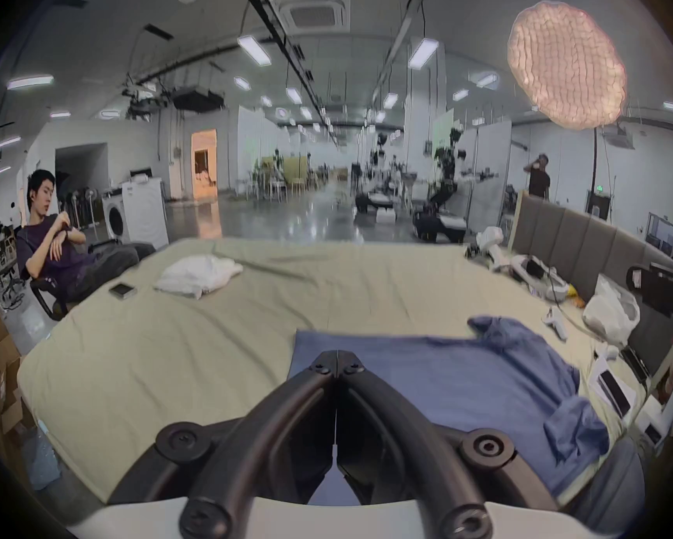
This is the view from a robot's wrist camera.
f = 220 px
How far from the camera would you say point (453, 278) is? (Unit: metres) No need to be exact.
0.72 m
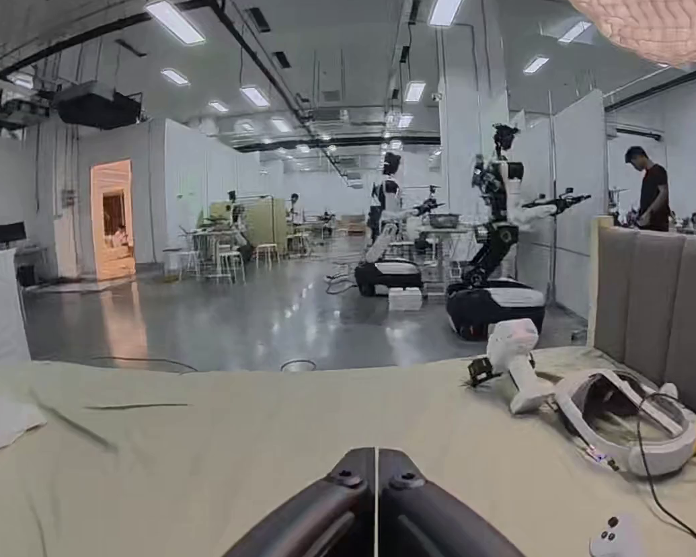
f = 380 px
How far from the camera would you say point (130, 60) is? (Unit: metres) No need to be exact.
5.56 m
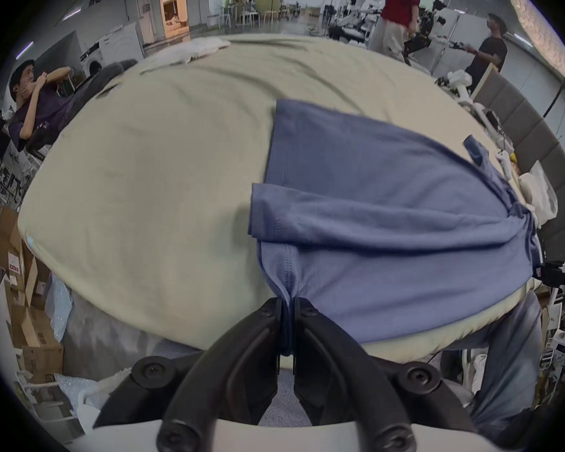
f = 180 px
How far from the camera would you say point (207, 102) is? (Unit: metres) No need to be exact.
0.23 m
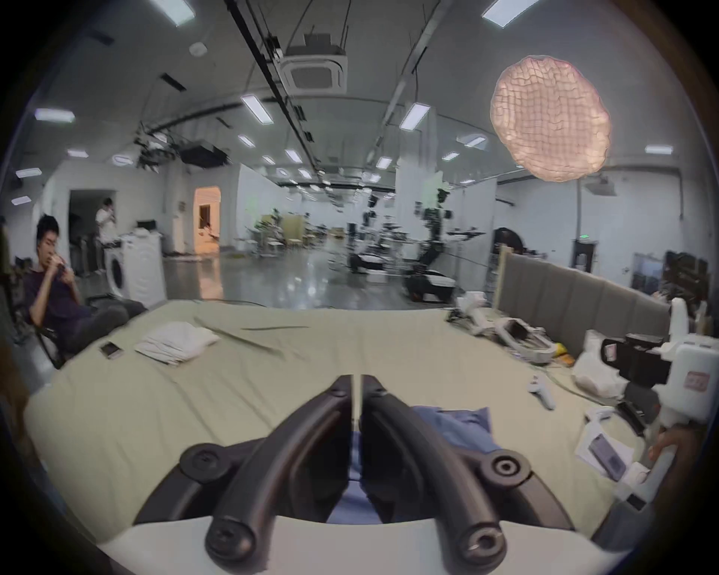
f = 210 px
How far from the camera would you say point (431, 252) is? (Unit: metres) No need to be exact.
2.66 m
